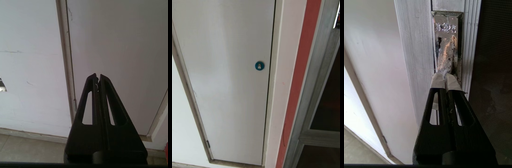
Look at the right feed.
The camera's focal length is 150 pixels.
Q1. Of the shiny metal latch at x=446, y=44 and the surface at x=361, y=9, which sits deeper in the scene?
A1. The surface at x=361, y=9.

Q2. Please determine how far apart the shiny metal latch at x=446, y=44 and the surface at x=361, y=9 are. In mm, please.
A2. 526 mm.

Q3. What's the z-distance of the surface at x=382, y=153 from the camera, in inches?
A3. 56.0 in.

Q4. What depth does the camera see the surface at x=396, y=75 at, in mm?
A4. 617 mm.

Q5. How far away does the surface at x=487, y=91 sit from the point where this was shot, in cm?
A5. 13.9 cm.

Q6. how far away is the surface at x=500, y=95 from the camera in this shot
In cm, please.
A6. 13.5 cm.

